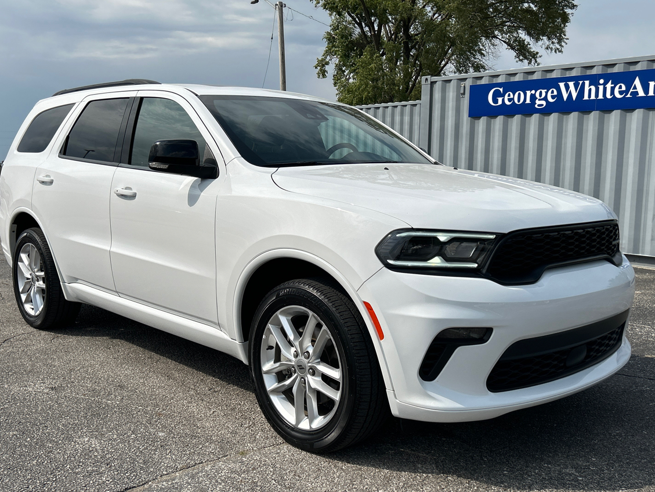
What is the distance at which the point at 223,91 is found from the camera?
169 inches

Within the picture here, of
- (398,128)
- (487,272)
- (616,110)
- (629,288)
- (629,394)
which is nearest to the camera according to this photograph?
(487,272)

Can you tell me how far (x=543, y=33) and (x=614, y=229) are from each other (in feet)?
99.4

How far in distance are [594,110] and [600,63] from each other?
646mm

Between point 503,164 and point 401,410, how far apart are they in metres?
8.70

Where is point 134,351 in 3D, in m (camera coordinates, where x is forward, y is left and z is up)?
(4.88, 1.39, -0.76)

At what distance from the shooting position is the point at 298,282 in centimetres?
312

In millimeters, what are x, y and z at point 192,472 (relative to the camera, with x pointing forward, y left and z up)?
(3012, 601, -1007)

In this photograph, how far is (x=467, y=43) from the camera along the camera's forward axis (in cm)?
2979

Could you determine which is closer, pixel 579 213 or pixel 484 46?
pixel 579 213

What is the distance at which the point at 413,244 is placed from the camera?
278 cm

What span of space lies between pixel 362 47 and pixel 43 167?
94.8 feet

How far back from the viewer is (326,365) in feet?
10.1

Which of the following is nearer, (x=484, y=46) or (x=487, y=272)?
(x=487, y=272)

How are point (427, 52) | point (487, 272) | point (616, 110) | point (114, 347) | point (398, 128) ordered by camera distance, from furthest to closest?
point (427, 52)
point (398, 128)
point (616, 110)
point (114, 347)
point (487, 272)

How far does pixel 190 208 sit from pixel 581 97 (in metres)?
7.68

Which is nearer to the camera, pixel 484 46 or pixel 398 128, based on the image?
pixel 398 128

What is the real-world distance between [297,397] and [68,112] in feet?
10.5

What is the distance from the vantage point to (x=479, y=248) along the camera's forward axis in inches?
110

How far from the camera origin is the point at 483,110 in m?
11.0

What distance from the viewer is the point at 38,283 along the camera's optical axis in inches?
211

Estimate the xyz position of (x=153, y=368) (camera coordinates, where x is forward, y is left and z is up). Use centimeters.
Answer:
(450, 115, -81)

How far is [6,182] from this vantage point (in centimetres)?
565
